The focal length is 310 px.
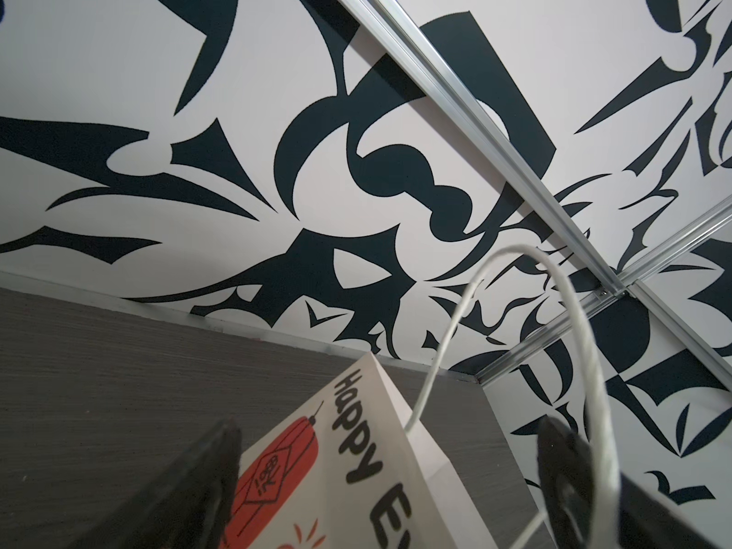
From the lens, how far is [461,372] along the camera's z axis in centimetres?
86.0

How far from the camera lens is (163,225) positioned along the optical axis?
36.1cm

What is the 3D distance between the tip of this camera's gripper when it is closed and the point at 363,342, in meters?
0.535

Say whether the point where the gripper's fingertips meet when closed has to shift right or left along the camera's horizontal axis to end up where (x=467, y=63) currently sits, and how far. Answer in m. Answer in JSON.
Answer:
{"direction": "right", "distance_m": 0.101}

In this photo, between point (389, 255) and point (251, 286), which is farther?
point (389, 255)

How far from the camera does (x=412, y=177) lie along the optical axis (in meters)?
0.395

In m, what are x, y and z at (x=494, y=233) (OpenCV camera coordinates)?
(0.222, -0.067, 0.508)

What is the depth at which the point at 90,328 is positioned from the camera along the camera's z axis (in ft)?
1.150

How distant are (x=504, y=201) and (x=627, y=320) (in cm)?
49.7

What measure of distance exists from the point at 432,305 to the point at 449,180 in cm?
26.6

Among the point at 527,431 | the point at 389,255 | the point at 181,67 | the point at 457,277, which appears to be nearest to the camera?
the point at 181,67

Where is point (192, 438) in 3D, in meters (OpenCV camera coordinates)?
(-0.184, 0.164, 0.349)

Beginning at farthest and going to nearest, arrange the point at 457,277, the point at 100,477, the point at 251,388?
the point at 457,277, the point at 251,388, the point at 100,477

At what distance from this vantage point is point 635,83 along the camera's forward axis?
0.363 metres

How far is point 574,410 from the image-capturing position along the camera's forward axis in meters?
0.722

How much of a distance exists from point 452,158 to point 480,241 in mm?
175

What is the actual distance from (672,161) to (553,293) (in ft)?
1.037

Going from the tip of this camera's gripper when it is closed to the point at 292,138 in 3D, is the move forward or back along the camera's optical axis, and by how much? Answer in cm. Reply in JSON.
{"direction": "forward", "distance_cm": 23.2}

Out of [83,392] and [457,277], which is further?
[457,277]

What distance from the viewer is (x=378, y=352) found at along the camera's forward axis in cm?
66.4

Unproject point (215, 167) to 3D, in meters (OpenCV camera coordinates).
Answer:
(-0.157, -0.106, 0.331)

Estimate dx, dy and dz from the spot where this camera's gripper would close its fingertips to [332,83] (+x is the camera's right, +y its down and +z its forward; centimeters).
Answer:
(-3.7, -22.4, 20.2)

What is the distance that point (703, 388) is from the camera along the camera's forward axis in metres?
0.563

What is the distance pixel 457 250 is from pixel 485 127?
0.736ft

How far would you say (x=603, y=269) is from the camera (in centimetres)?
60.6

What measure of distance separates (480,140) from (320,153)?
0.182 meters

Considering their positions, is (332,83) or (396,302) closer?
(332,83)
